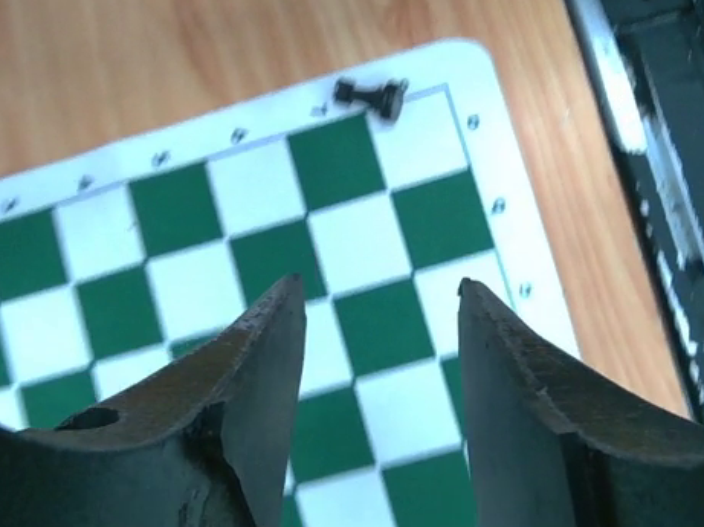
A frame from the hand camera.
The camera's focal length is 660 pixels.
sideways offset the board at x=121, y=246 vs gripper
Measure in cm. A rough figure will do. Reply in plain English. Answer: I need to move sideways to line up with the board at x=121, y=246, and the move is 12 centimetres to the left.
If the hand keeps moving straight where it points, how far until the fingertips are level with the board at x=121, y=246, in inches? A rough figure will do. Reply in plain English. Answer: Along the gripper's pointing direction, the board at x=121, y=246 lies ahead of the fingertips by 4 inches.
